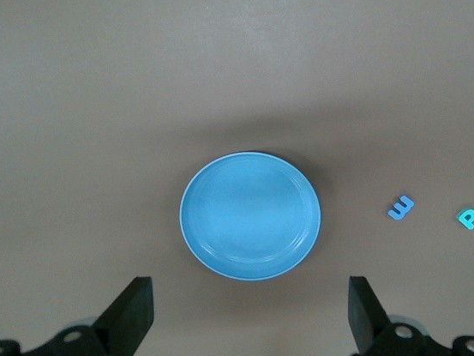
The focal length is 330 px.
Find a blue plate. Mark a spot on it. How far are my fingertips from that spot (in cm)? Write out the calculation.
Where the fingertips would meet: pixel (251, 283), depth ≈ 16.4 cm
Blue plate: pixel (249, 208), depth ≈ 48.4 cm
Ahead = object depth − fingertip depth = 48.4 − 16.4 = 32.0 cm
Right of the fingertips ≈ -2.3 cm
Down from the fingertips ≈ 1.0 cm
Total distance = √(ahead² + right² + down²) = √(32.0² + (-2.3)² + 1.0²) = 32.1 cm
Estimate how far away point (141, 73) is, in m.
0.436
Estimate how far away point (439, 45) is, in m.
0.435
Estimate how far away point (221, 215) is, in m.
0.485
